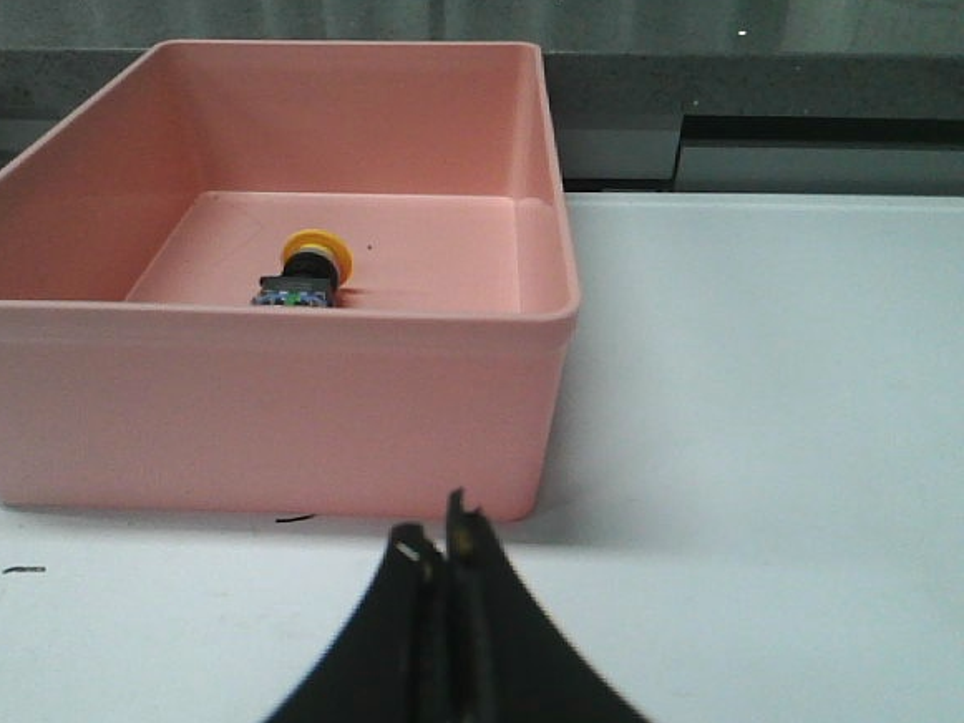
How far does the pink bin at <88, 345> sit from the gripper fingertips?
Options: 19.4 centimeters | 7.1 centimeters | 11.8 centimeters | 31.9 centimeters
19.4 centimeters
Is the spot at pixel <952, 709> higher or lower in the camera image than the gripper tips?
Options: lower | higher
lower
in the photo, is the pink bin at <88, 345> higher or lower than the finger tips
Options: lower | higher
higher
